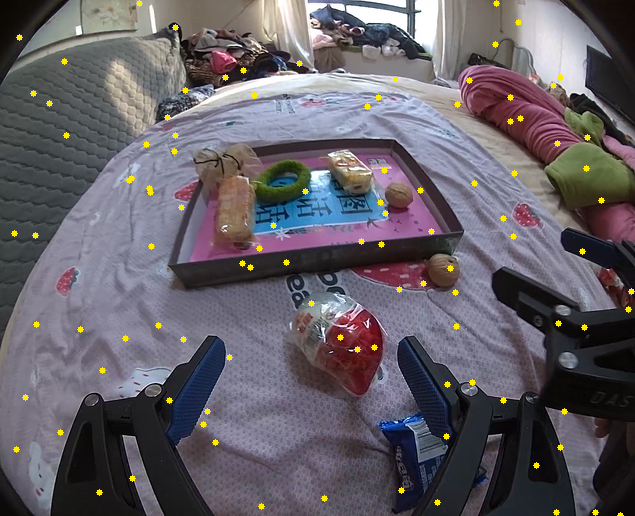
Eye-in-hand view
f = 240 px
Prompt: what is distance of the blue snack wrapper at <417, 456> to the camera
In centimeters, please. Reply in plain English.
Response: The estimated depth of the blue snack wrapper at <417, 456> from the camera is 10.3 cm.

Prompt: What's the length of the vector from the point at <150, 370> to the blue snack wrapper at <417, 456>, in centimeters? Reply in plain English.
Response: The distance from the point at <150, 370> to the blue snack wrapper at <417, 456> is 21.4 cm.

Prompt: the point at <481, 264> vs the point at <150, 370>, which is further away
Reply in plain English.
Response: As for the point at <481, 264> and the point at <150, 370>, the farther away is the point at <481, 264>.

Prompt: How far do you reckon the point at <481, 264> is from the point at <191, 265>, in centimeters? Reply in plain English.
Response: Measured point to point, the point at <481, 264> and the point at <191, 265> are 29.9 cm apart.

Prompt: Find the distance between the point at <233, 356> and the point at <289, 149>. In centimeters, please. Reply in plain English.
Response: The point at <233, 356> and the point at <289, 149> are 31.4 cm apart.

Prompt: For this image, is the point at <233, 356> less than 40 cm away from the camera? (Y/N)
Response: Y

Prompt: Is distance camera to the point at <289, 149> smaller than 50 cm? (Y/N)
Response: Y

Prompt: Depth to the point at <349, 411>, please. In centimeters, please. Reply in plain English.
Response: The distance from the camera to the point at <349, 411> comes out to 14.9 cm.

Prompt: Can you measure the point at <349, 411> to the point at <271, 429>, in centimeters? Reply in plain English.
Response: A straight line from the point at <349, 411> to the point at <271, 429> would be 5.5 cm long.

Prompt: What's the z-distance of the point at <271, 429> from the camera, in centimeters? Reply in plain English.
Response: The point at <271, 429> sits 14.2 cm from the camera.

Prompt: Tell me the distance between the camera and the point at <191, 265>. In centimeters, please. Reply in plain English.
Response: The point at <191, 265> sits 21.1 cm from the camera.

